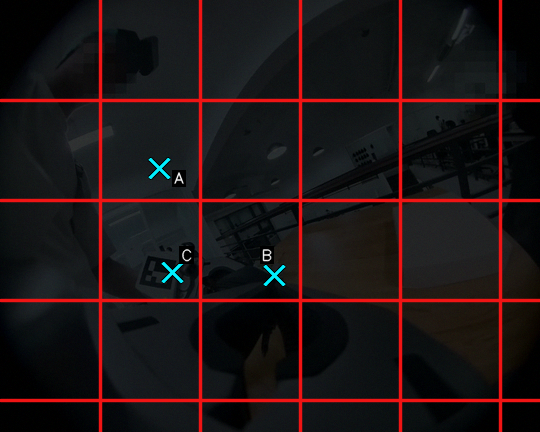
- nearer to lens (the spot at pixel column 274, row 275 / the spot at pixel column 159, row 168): the spot at pixel column 274, row 275
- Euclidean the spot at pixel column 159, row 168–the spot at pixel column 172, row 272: 3.1 m
